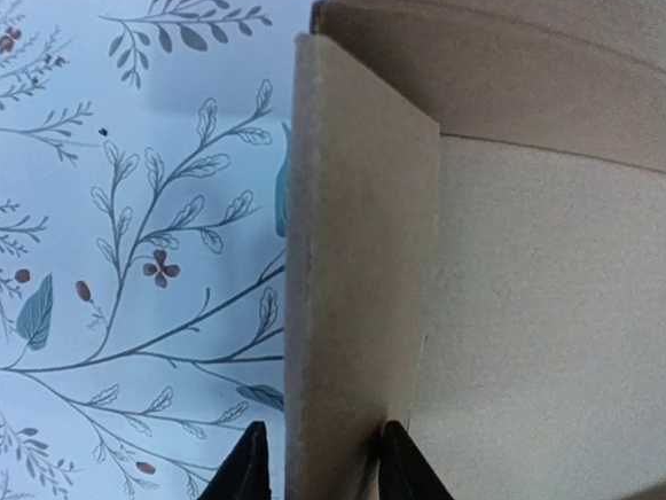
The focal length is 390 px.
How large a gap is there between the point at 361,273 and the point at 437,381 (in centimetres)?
6.7

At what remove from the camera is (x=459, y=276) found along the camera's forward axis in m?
0.117

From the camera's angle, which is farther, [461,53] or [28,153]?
[28,153]

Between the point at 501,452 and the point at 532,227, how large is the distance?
0.274 feet

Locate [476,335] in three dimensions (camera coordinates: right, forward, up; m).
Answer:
(0.047, 0.120, -0.028)

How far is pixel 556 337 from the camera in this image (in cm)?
12.2

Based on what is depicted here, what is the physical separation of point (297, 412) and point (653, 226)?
0.153 m

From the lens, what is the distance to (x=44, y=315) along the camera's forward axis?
11.9 centimetres

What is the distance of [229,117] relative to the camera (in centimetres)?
11.7

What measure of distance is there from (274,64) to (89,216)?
0.268 feet

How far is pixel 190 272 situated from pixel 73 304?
0.049m

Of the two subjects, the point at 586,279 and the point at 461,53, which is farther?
the point at 586,279

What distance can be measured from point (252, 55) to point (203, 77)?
1.8 cm

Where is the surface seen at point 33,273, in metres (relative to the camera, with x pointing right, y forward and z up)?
(-0.113, 0.118, -0.010)

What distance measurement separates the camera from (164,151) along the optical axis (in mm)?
117

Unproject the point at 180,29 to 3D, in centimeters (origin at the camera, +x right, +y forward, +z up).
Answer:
(-5.3, 11.5, 7.7)

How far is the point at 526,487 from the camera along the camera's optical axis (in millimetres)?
127

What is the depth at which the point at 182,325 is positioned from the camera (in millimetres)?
121

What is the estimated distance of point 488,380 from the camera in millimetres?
121

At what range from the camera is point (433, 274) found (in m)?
0.115

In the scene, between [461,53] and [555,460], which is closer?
[461,53]
